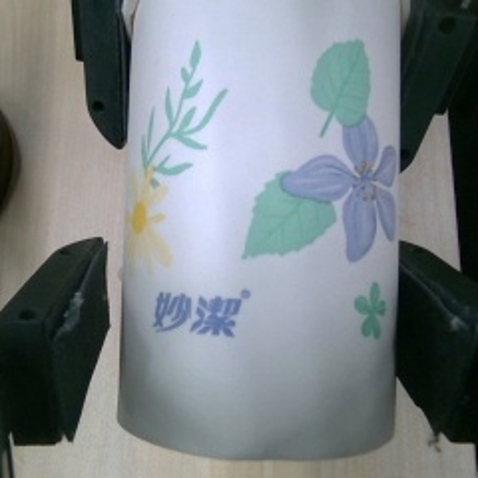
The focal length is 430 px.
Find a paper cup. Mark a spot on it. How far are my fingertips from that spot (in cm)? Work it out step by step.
Where the fingertips would meet: pixel (232, 267), depth ≈ 11.4 cm
Paper cup: pixel (261, 269), depth ≈ 5.7 cm
Ahead = object depth - fingertip depth = 5.7 - 11.4 = -5.7 cm
Right of the fingertips ≈ -0.1 cm
Down from the fingertips ≈ -0.3 cm
Total distance = √(ahead² + right² + down²) = √((-5.7)² + (-0.1)² + (-0.3)²) = 5.7 cm
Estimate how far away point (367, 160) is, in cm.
6.8
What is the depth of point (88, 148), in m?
0.215
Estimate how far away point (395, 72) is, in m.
0.075
